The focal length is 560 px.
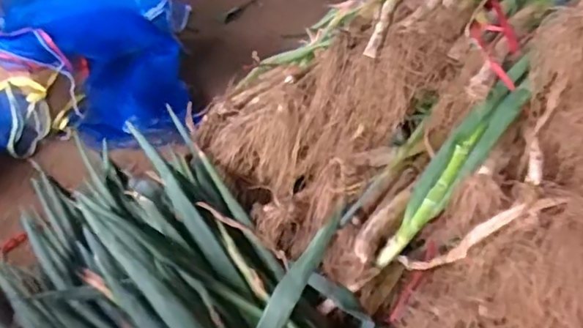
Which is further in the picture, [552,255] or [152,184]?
[152,184]

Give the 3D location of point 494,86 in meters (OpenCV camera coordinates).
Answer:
(0.269, -0.103, 0.744)

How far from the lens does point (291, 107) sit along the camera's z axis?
88.8 cm

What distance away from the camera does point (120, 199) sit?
2.846 ft

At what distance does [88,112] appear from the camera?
123.3cm

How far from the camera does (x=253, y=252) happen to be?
81.2 cm

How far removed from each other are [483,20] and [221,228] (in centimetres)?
50.4

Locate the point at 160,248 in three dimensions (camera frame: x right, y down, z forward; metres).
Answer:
(-0.191, 0.124, 0.822)

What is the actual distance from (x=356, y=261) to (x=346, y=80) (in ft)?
0.920

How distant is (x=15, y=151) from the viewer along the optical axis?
3.870ft

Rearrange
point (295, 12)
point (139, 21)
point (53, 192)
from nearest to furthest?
point (53, 192)
point (139, 21)
point (295, 12)

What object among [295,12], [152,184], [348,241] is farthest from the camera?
[295,12]

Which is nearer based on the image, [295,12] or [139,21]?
[139,21]

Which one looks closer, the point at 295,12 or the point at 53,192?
the point at 53,192

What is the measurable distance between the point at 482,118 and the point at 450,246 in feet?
0.584

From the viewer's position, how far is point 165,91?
4.265ft

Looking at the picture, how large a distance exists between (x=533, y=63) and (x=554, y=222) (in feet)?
0.682

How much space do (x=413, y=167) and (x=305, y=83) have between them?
0.723 feet

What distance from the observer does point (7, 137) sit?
1206 millimetres

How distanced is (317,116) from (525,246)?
0.370 metres

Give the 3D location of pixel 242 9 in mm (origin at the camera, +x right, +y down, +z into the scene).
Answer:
(-163, -516, 1880)

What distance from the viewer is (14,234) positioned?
102.3cm

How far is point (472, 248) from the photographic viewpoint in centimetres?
71.7
